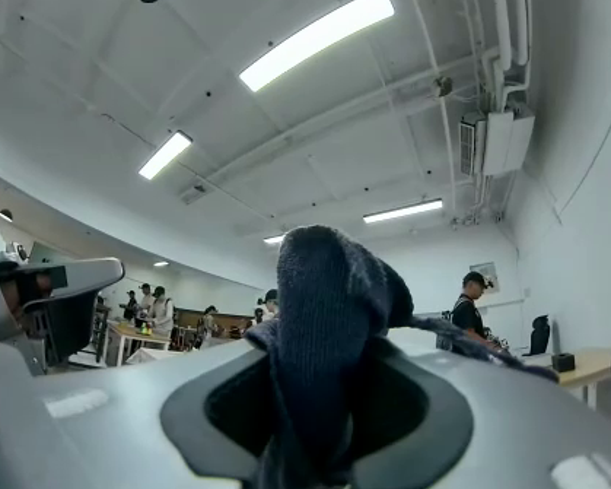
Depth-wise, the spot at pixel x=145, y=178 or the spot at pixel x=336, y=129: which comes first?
the spot at pixel x=336, y=129
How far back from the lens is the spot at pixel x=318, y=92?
7.2 feet
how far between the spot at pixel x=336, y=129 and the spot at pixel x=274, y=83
3.0 feet
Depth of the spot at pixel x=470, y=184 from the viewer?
9.6 feet
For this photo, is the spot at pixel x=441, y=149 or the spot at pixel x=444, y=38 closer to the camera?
the spot at pixel x=444, y=38
